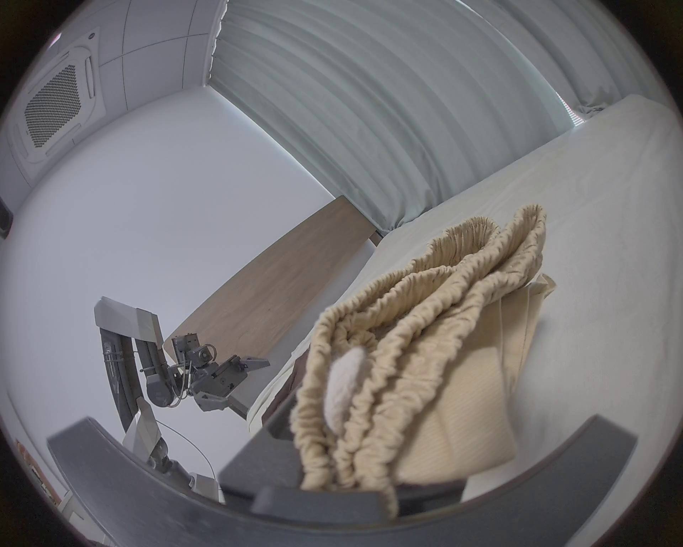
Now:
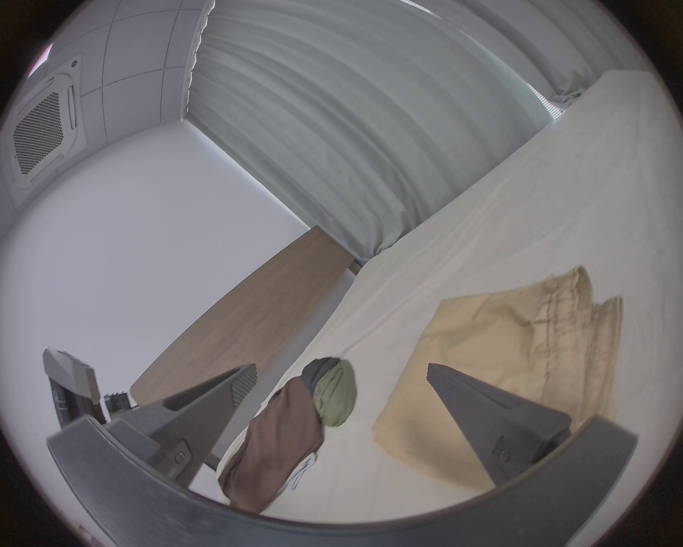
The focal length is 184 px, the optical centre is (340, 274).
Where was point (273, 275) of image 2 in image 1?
[302, 239]
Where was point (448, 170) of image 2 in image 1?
[472, 157]
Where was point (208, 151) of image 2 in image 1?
[234, 117]
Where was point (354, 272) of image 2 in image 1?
[375, 243]
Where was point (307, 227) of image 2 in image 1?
[333, 196]
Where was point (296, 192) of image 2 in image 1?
[325, 161]
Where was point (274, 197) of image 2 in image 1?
[301, 166]
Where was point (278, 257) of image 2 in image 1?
[307, 223]
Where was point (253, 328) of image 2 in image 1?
[285, 286]
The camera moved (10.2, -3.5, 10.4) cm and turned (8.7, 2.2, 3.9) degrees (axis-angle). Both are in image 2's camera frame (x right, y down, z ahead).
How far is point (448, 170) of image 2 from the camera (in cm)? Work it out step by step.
Same point in image 1: (472, 157)
Lens distortion: too large to triangulate
Depth by eye ≈ 76.4 cm
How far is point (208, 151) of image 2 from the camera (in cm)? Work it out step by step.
Same point in image 1: (234, 117)
Lens distortion: too large to triangulate
Depth by eye ≈ 123.1 cm
